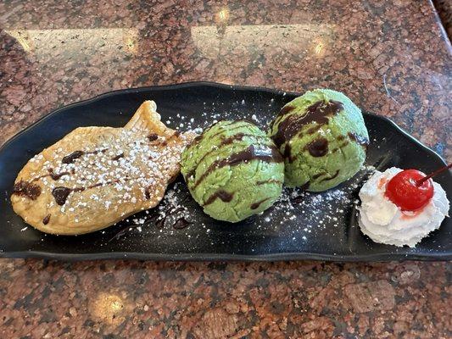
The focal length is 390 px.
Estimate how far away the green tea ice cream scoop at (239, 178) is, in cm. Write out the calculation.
Opposite edges: (180, 171), (284, 171)
Physical size ~ 6.5 cm
Size in the image = 284 - 180 = 104 px
Depth = focal length * physical size / size in the image = 390 * 6.5 / 104 = 24.4 cm
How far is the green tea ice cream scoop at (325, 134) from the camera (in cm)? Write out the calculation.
Opposite edges: (319, 88), (319, 192)
Physical size ~ 6.7 cm
Size in the image = 192 - 88 = 104 px
Depth = focal length * physical size / size in the image = 390 * 6.7 / 104 = 25.1 cm
